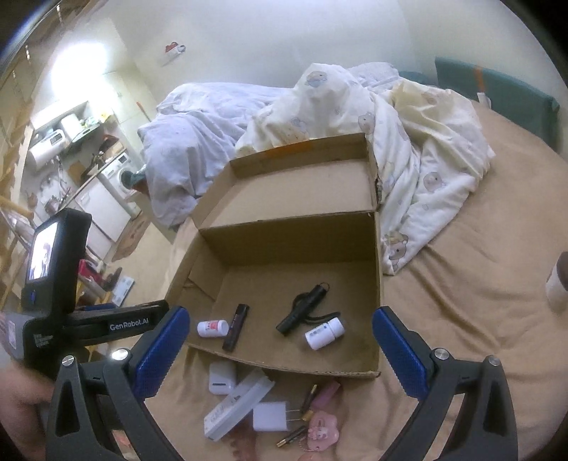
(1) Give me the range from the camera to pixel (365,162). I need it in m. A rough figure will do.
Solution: 0.33 m
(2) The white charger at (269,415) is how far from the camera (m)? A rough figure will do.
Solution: 0.20 m
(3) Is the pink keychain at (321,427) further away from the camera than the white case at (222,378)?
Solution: Nope
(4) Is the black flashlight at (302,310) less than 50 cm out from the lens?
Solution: Yep
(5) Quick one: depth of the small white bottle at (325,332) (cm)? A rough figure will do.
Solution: 24 cm
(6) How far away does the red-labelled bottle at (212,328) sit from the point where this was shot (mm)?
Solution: 303 mm
